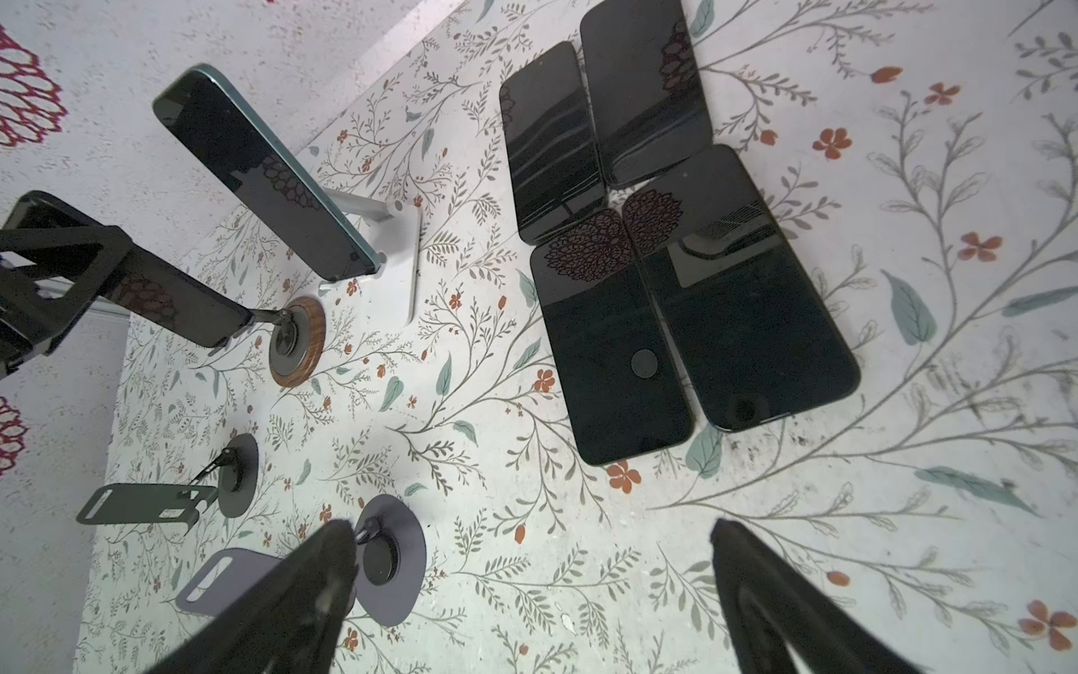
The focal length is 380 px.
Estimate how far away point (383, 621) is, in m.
0.284
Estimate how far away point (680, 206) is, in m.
0.229
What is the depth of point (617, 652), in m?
0.206
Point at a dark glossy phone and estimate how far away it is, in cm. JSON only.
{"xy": [758, 340], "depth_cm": 19.6}
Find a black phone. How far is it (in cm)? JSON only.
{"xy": [630, 415], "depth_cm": 22.0}
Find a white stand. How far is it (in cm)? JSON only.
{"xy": [387, 223], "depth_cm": 35.8}
